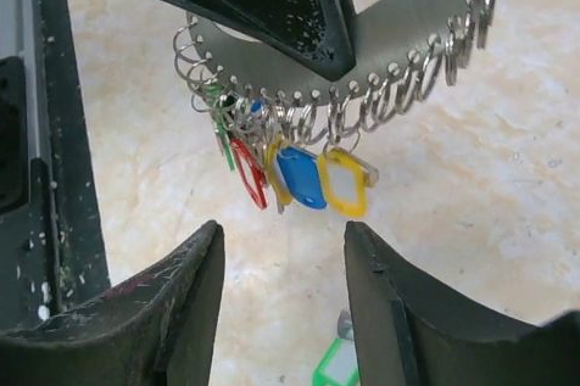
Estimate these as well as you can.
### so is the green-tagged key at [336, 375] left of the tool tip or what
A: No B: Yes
A

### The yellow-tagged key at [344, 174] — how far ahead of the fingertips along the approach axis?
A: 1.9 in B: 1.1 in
A

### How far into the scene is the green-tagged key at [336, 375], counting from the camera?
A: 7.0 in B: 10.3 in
B

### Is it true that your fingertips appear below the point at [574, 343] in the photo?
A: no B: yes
A

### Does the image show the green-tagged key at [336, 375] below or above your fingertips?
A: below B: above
A

